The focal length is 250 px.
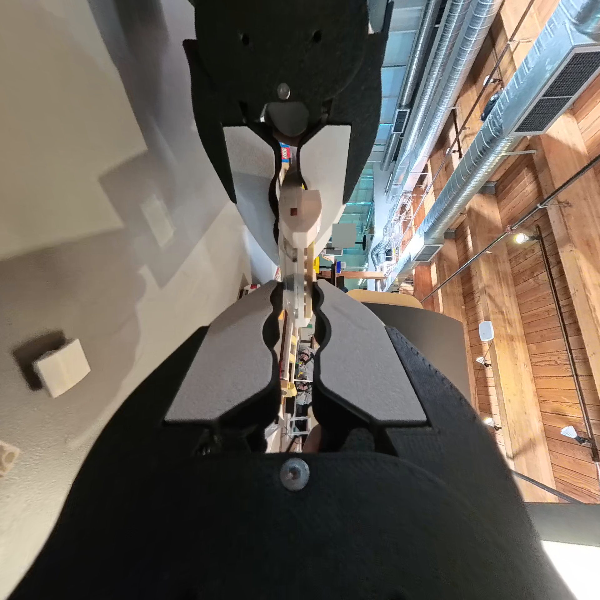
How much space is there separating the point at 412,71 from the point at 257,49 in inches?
268.08

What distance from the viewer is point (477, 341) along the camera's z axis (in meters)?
4.008

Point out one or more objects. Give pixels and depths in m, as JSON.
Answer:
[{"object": "shared white brick assembly", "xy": [297, 227], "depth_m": 0.116}, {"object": "loose white block", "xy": [61, 366], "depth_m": 0.097}]

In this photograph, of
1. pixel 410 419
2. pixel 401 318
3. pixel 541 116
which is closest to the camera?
pixel 410 419

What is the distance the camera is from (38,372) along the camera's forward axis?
90 millimetres

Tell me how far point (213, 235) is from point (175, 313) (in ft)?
0.292

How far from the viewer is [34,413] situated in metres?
0.092

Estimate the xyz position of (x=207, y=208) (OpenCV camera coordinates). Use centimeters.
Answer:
(-8.1, -8.0, 22.1)

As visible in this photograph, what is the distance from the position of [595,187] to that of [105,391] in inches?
147.33

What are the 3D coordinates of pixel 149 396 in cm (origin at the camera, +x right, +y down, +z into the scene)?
(-4.1, 2.7, 6.9)

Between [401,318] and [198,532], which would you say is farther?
[401,318]

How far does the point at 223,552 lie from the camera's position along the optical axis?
41mm

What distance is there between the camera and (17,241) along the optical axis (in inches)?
3.39

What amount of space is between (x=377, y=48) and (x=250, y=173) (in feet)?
0.262

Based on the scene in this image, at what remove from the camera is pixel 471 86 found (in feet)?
13.511

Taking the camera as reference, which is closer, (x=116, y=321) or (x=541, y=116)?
(x=116, y=321)

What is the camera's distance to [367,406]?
0.067m

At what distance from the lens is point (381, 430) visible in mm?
62
